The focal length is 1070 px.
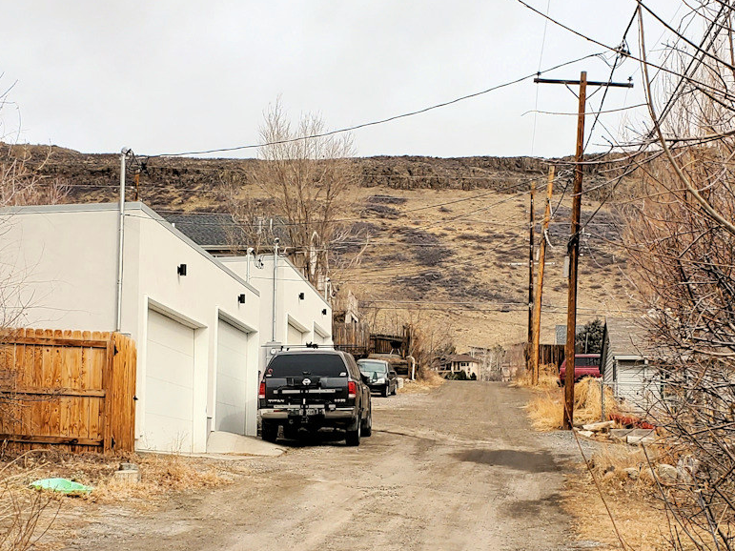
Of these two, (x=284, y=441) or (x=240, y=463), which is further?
(x=284, y=441)

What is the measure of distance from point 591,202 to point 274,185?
17.5 metres

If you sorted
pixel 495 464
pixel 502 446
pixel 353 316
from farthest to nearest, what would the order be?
pixel 353 316 → pixel 502 446 → pixel 495 464

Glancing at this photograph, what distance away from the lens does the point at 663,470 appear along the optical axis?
14.3m

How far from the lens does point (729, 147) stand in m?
4.64

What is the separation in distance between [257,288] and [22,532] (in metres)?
23.8

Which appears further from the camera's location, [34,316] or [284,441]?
[284,441]

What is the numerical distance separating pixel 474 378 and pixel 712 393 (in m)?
58.2

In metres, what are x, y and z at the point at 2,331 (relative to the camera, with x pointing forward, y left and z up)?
(15.16, 5.30, -0.81)

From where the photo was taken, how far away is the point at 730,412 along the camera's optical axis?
4.94 m

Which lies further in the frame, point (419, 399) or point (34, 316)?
point (419, 399)

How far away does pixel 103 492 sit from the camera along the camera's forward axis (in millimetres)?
13102

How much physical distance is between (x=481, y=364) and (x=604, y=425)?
40.4 meters

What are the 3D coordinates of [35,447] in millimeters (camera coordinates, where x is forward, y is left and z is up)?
(15715, 4996, -2592)

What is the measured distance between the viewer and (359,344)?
51.5 meters

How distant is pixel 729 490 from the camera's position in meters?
6.58

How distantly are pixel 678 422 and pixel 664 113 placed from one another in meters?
2.91

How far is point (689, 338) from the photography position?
5.19 meters

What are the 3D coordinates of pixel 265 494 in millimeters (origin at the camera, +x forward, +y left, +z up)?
(14597, 1407, -3021)

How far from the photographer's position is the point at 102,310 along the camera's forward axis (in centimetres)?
1738

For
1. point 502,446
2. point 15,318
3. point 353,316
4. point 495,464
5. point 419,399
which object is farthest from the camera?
point 353,316

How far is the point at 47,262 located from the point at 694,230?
1437 cm

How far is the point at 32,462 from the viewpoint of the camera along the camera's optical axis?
1502 centimetres
